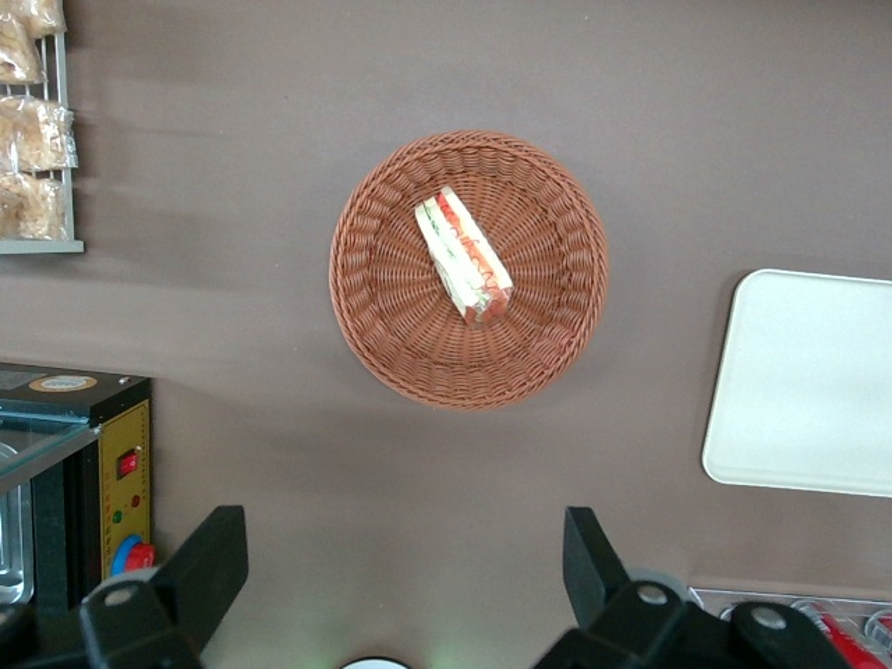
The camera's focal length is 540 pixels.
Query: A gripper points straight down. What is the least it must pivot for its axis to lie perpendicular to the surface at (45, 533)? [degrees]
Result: about 2 deg
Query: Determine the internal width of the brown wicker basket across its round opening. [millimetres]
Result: about 274 mm
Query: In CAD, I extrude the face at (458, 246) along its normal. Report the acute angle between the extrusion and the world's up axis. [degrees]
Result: about 42 deg
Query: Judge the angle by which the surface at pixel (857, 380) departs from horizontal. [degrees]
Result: about 1 deg
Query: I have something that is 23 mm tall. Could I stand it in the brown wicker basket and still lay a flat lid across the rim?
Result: yes
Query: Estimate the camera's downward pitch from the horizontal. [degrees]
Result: about 80 deg
